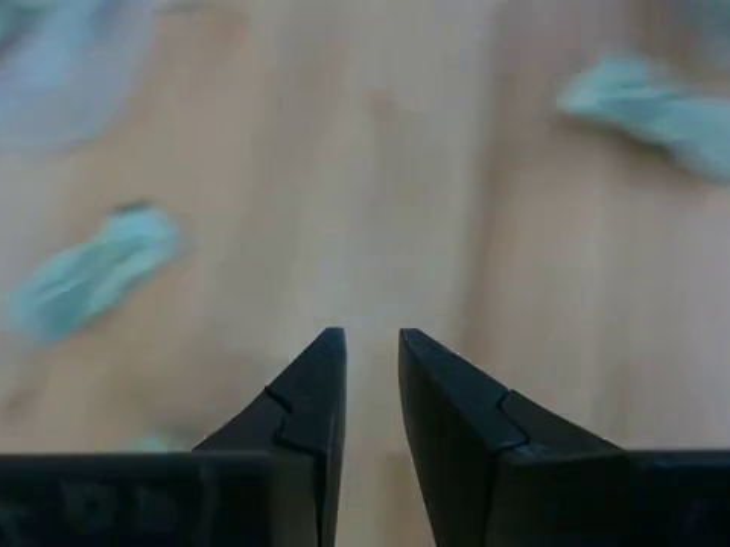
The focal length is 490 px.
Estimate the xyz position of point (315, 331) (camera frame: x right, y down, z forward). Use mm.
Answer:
(-16, 18, 153)

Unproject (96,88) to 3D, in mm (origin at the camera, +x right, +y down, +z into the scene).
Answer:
(-100, -69, 177)

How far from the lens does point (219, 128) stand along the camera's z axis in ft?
0.561

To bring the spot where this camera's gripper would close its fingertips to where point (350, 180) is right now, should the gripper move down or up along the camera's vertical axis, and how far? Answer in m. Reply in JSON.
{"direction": "up", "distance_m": 0.049}

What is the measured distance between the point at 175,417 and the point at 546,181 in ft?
0.452

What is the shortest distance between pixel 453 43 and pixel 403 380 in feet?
0.418

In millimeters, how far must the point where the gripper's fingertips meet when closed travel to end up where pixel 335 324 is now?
46

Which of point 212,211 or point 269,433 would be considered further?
point 212,211

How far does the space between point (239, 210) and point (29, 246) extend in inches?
2.99

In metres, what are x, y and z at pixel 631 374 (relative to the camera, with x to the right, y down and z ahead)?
(0.076, 0.029, 0.146)

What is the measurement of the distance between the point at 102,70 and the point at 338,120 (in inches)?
3.65

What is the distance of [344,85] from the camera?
172 mm

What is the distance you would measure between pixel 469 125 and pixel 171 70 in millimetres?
109

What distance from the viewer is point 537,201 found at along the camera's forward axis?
0.523 feet

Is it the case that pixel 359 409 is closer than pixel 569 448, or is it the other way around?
pixel 569 448

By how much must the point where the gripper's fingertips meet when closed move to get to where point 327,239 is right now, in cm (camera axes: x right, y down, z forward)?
(-1.6, -2.9, 5.0)

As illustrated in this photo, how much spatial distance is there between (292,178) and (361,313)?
0.051 m

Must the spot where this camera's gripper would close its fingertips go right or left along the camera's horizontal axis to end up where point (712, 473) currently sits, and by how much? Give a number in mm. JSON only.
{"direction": "right", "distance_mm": 22}

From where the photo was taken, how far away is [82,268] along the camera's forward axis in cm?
15.6

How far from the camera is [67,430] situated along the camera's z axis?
0.150m

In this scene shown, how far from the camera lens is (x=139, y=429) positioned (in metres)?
0.149

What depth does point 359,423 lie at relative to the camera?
5.78 inches

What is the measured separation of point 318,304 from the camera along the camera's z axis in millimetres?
155

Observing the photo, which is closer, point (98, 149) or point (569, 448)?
point (569, 448)

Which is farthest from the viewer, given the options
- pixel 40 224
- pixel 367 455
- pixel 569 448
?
pixel 40 224

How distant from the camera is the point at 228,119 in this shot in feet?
0.563

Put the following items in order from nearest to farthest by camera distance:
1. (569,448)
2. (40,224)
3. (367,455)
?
(569,448) → (367,455) → (40,224)
